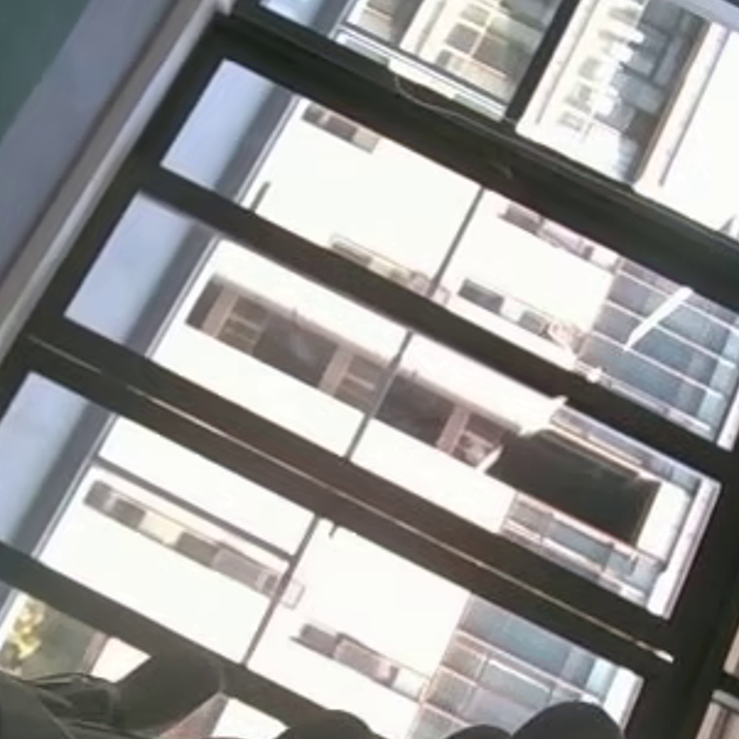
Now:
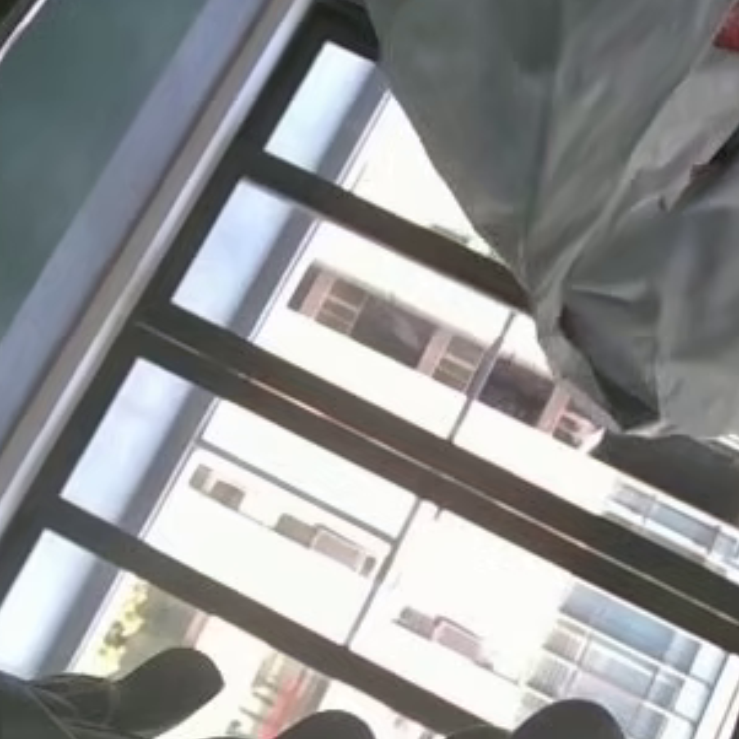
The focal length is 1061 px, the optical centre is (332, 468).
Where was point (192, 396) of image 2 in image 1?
[88, 413]
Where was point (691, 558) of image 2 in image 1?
[584, 575]
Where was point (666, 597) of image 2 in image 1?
[560, 613]
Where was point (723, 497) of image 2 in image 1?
[616, 515]
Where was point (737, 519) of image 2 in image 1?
[630, 536]
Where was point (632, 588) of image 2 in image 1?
[527, 604]
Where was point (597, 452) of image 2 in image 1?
[494, 471]
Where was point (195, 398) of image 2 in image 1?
[91, 415]
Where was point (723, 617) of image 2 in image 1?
[614, 632]
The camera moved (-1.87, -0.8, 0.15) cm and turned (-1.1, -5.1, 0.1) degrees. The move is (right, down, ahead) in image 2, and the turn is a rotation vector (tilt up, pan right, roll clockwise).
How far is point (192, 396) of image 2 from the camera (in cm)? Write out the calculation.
Match in image 1: (88, 413)
Lens distortion: small
Corrected for the turn = (88, 413) rotated by (1.1, 5.1, -0.1) degrees = (185, 394)
Disparity in x = 185 − 192 = -7 px, too small to triangulate
Depth by eye ≈ 248.9 cm
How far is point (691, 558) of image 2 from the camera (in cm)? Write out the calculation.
Match in image 1: (584, 575)
Lens distortion: small
Corrected for the turn = (584, 575) rotated by (1.1, 5.1, -0.1) degrees = (686, 556)
Disparity in x = 686 − 691 = -5 px, too small to triangulate
Depth by eye ≈ 223.8 cm
